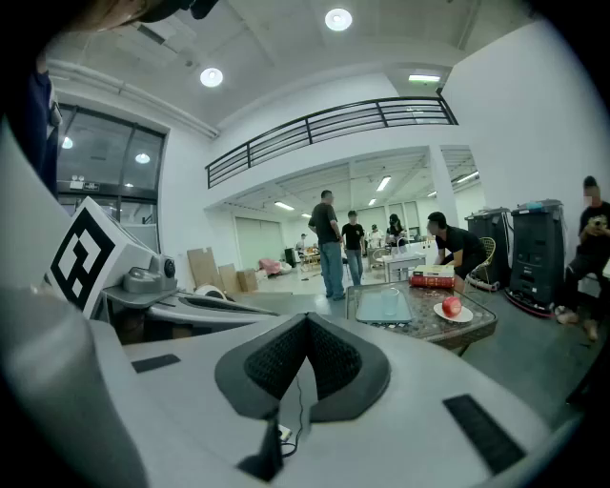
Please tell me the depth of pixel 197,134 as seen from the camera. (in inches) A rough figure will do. 122 inches
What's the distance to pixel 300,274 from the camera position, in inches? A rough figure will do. 224 inches
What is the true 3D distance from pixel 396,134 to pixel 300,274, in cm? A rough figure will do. 520 centimeters
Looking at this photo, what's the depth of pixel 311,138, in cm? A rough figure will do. 254 centimeters
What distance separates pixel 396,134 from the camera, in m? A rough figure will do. 1.94 meters
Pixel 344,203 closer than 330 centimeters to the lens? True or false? false
